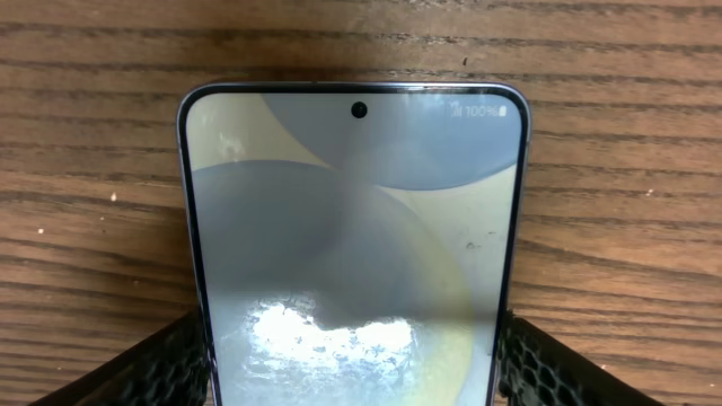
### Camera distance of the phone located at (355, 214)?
8.8 centimetres.

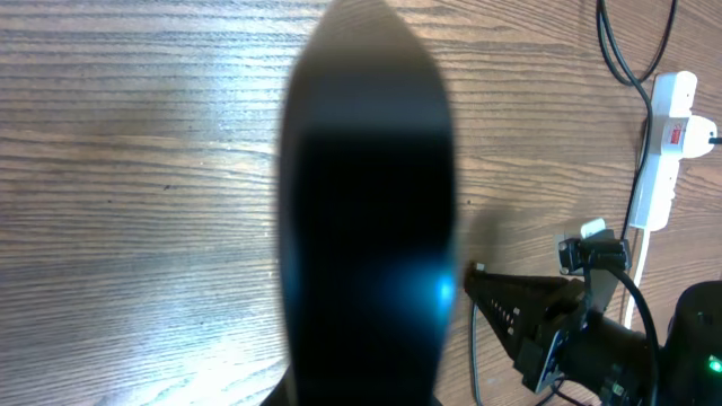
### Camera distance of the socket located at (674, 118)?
44.7 centimetres.

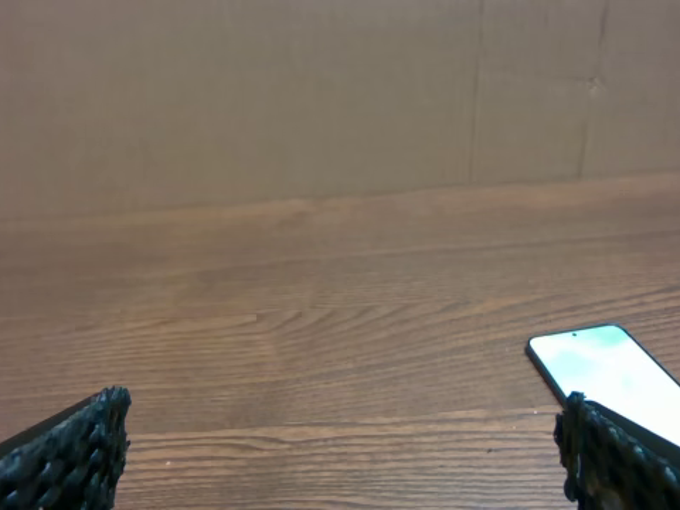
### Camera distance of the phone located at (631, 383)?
29.6 centimetres.

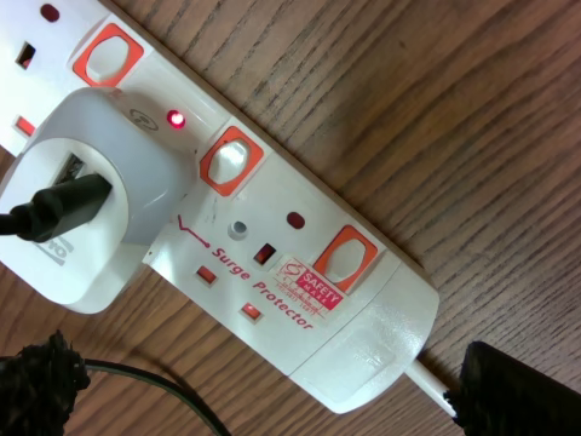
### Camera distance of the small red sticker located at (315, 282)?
14.3 centimetres.

